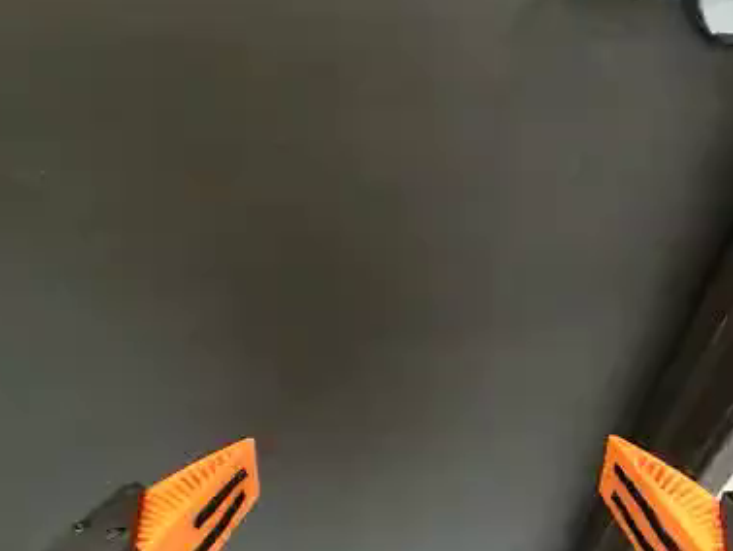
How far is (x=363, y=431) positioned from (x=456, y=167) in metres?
0.274

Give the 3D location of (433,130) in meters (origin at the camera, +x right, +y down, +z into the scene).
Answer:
(0.044, -0.090, 0.308)

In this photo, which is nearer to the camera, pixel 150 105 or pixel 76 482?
pixel 150 105

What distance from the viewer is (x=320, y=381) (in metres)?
0.416

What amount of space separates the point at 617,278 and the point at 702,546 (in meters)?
0.305

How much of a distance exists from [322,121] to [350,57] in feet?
0.126

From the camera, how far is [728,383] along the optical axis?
0.361 metres

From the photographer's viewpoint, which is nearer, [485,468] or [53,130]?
[53,130]

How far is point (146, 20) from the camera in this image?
0.904 ft

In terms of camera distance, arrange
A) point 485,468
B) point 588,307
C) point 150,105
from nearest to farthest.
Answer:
point 150,105 < point 588,307 < point 485,468

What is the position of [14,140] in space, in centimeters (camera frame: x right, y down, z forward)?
(-20.2, -7.5, 30.4)

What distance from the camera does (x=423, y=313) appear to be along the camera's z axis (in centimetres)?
38.0

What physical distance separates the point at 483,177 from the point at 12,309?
0.350 meters

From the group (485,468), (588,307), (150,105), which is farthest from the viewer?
(485,468)

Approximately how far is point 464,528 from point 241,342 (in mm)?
409

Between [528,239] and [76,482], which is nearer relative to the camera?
[528,239]

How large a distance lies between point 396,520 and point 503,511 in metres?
0.142

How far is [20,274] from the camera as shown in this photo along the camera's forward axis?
1.143 ft

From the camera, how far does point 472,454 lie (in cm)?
48.6

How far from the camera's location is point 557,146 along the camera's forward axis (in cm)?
31.6

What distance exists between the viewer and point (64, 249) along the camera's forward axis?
1.116 feet

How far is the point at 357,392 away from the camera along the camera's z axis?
1.397ft

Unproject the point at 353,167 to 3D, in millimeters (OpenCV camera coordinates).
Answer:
(-7, -68, 318)
